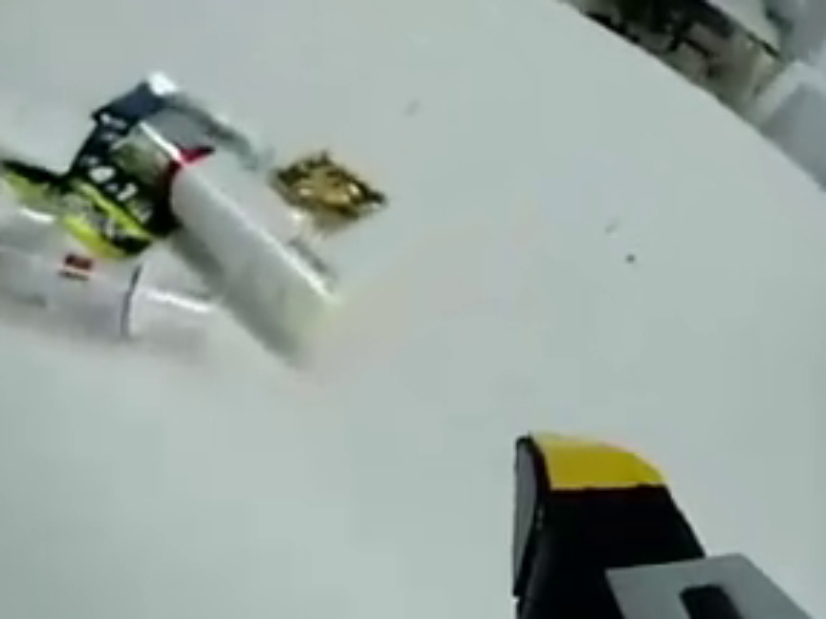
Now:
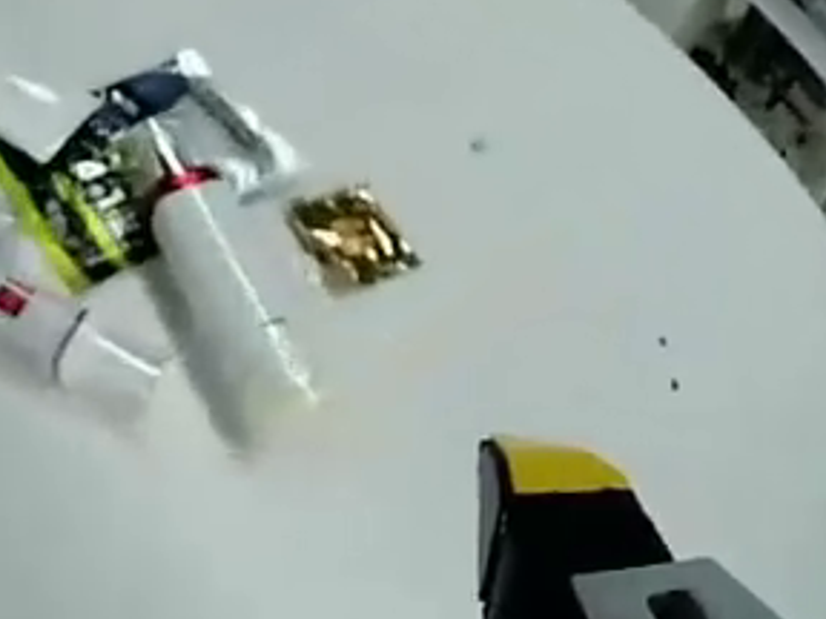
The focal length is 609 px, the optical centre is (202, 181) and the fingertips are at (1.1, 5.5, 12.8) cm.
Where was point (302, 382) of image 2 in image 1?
[329, 294]
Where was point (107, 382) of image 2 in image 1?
[171, 323]
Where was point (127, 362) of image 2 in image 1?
[183, 306]
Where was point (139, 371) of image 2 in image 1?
[193, 311]
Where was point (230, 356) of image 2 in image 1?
[266, 281]
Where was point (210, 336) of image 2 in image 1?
[242, 277]
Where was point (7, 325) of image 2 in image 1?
[80, 290]
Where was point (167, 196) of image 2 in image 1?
[178, 177]
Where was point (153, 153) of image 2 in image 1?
[153, 149]
